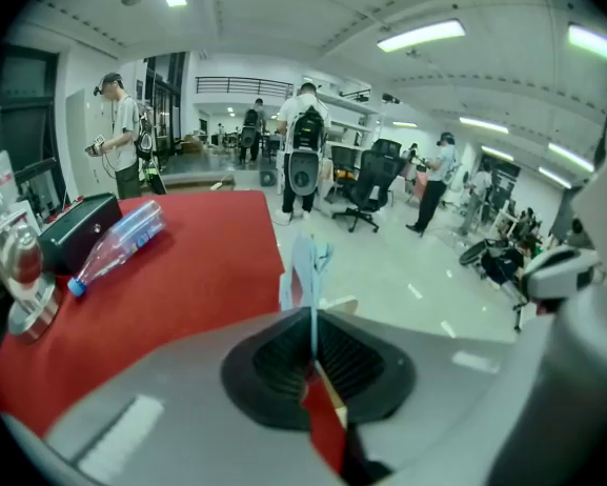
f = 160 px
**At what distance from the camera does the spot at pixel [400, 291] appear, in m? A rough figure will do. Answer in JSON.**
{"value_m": 1.2}

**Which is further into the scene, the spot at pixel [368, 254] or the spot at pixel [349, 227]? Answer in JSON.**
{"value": "spot at pixel [349, 227]"}

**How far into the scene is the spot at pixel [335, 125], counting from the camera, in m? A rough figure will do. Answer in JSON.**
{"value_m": 2.8}

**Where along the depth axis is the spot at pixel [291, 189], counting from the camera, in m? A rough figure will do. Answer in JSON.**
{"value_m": 1.8}

